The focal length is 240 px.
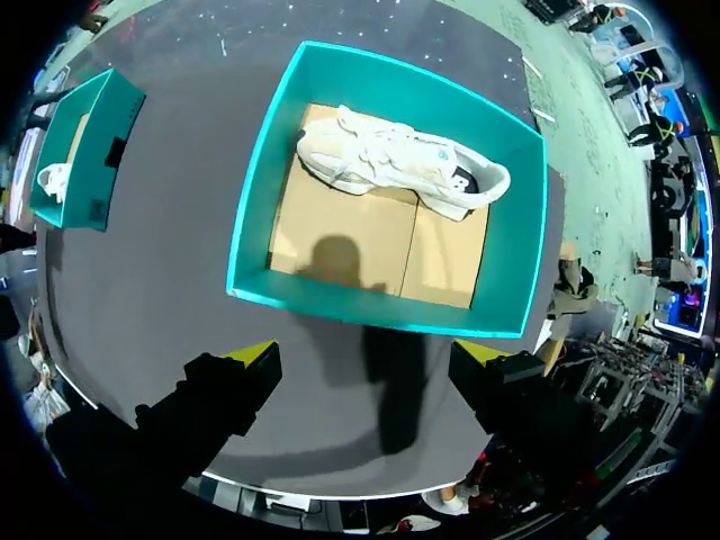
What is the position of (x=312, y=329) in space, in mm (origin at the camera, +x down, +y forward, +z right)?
(110, 358, -83)

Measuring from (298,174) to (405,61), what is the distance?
313 millimetres

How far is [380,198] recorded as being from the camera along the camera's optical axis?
1.167ft

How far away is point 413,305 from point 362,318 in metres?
0.122

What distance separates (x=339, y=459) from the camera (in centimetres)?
39.0

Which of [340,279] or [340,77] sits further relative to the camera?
[340,279]

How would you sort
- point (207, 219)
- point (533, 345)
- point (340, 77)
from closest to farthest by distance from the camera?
1. point (340, 77)
2. point (207, 219)
3. point (533, 345)

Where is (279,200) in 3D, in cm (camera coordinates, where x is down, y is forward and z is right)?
(-8.5, 32.8, -12.6)

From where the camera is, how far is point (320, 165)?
0.288 metres

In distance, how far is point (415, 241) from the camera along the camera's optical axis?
0.370 meters

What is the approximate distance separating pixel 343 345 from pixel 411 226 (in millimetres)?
220

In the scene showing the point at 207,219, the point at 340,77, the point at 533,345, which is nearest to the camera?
the point at 340,77

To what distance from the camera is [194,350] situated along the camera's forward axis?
1.065 ft

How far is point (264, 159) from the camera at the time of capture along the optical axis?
0.216 meters

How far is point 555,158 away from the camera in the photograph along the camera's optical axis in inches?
53.85

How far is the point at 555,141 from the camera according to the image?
1.364 m

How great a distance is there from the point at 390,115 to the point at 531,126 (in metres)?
1.800

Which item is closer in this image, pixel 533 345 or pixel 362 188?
pixel 362 188

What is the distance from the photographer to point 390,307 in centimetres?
29.1

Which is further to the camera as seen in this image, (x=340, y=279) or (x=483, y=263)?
(x=483, y=263)

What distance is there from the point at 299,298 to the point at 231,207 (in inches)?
7.95

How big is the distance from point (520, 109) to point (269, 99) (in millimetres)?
1904

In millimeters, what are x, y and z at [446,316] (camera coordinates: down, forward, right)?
(77, 299, 108)
